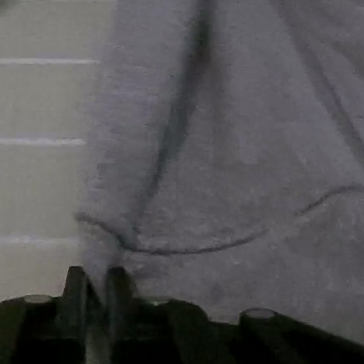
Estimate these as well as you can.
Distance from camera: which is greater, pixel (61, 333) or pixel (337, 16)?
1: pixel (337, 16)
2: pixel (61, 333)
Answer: 1
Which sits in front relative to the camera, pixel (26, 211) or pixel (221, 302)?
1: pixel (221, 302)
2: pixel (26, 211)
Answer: 1
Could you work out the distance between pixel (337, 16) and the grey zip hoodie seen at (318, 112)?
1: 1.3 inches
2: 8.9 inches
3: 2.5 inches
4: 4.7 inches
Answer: 3
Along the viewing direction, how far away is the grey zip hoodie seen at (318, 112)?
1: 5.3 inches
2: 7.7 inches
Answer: 2
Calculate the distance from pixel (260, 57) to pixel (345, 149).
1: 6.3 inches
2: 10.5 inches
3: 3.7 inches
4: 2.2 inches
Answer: 4
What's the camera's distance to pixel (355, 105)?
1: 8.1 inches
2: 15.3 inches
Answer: 1
